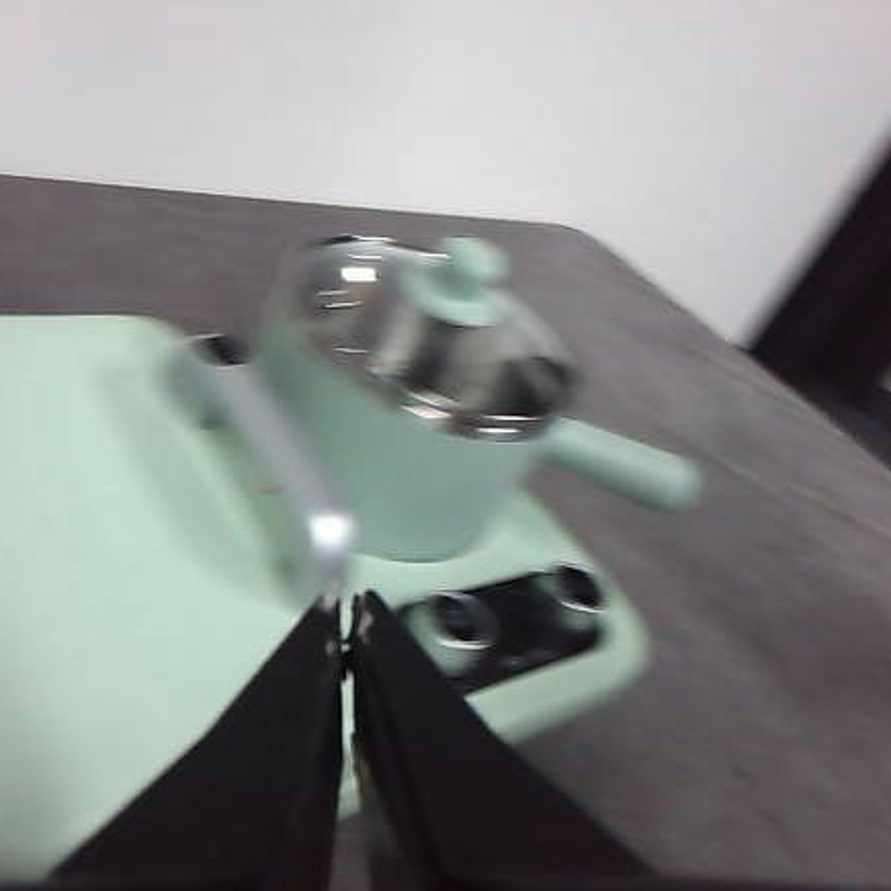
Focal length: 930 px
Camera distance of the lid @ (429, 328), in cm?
roughly 44.1 centimetres
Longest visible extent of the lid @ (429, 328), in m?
roughly 0.147 metres
